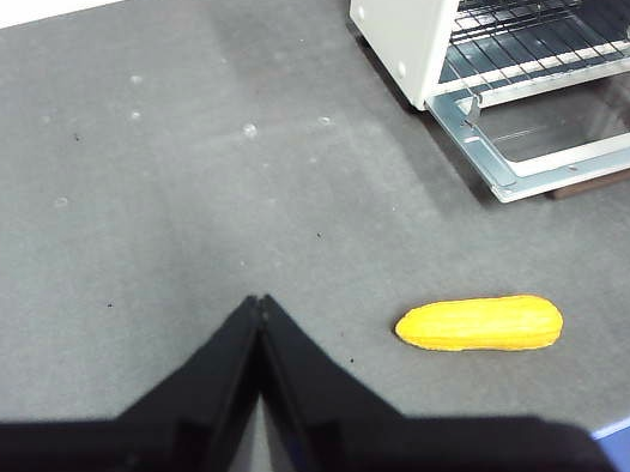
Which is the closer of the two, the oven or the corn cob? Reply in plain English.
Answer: That's the corn cob.
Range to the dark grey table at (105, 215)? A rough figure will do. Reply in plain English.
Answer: 23 in from the camera.
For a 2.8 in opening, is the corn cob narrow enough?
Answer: Yes
